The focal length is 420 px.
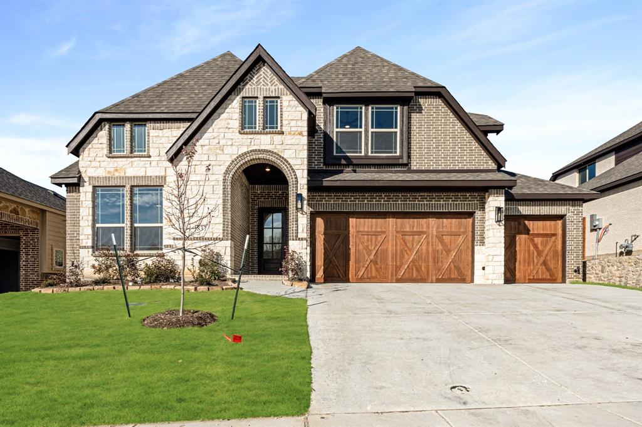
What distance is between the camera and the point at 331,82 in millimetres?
16281

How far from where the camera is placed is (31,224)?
19172mm

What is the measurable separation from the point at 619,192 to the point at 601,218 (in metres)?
2.13

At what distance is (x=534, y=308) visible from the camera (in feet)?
34.4

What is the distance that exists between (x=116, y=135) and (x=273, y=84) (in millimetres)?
6402

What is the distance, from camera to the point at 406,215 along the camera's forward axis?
15461 mm

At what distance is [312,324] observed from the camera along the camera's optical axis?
28.4 ft

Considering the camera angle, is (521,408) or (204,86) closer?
(521,408)

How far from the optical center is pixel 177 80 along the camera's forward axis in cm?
1777

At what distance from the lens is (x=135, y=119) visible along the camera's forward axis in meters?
15.7

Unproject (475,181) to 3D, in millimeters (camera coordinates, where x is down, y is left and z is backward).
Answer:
(-1114, -5436, -14656)

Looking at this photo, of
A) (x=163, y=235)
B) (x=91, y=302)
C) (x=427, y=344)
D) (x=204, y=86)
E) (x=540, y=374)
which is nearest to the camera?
(x=540, y=374)

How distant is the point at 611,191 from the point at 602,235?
2480mm

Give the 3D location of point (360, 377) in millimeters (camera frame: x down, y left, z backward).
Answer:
(2399, -580, -6074)

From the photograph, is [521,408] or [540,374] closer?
[521,408]

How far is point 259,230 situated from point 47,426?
13.2m

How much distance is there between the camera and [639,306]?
1097 cm

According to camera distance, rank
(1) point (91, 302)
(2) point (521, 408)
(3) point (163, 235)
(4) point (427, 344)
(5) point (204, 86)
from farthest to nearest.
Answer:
1. (5) point (204, 86)
2. (3) point (163, 235)
3. (1) point (91, 302)
4. (4) point (427, 344)
5. (2) point (521, 408)

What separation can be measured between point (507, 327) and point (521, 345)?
1.15 metres

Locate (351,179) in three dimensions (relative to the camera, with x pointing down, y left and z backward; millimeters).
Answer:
(-1231, -1095, -15008)

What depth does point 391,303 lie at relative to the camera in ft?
35.9

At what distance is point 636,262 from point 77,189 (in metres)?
22.6

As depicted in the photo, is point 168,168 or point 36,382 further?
point 168,168
